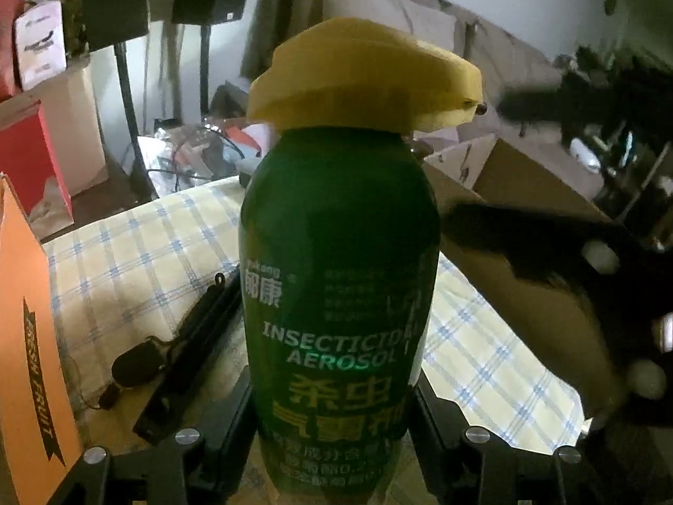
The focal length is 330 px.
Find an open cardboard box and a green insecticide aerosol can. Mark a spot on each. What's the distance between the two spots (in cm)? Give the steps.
Open cardboard box: at (519, 197), depth ~ 45.7 cm
Green insecticide aerosol can: at (338, 287), depth ~ 6.9 cm
Offset in the image plane ~ 34.1 cm
Depth offset = 45.7 - 6.9 = 38.8 cm
Distance = sqrt(offset in the image plane**2 + depth offset**2) = sqrt(34.1**2 + 38.8**2) = 51.7 cm
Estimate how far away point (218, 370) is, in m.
0.195
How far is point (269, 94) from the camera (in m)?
0.066
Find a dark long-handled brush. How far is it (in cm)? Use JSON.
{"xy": [190, 351], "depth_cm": 18.5}
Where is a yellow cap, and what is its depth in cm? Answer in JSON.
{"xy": [365, 75], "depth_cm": 5.6}
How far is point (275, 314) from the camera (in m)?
0.075
